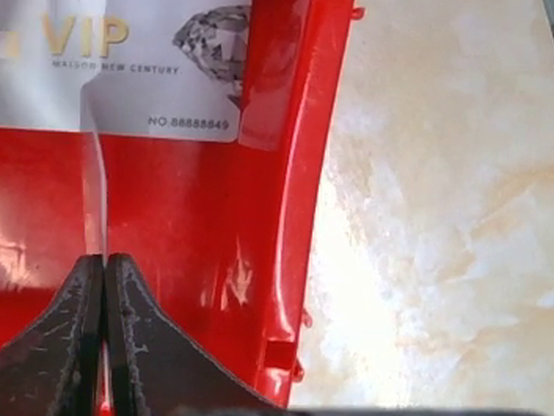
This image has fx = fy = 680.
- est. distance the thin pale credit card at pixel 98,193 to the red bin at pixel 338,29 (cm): 11
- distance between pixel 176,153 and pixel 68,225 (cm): 5
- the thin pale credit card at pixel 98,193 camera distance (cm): 23
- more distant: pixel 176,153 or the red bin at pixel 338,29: pixel 176,153
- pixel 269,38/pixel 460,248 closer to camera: pixel 269,38
